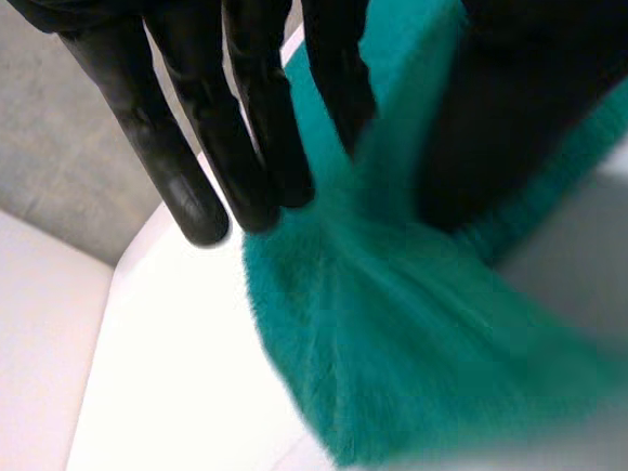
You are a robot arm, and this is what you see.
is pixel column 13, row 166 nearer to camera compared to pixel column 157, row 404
No.

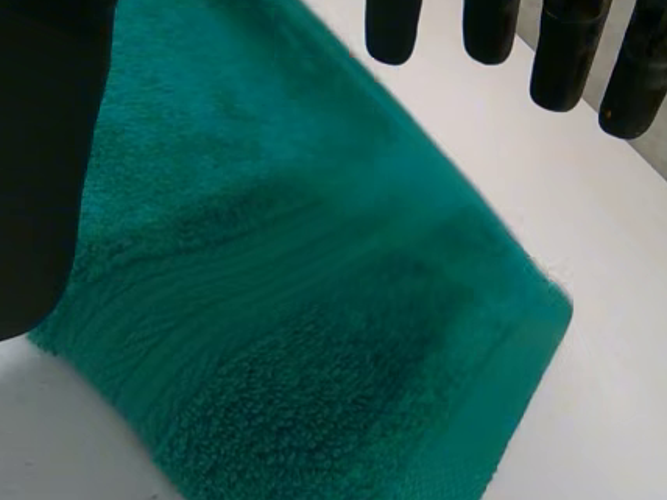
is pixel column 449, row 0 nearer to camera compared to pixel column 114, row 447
No.

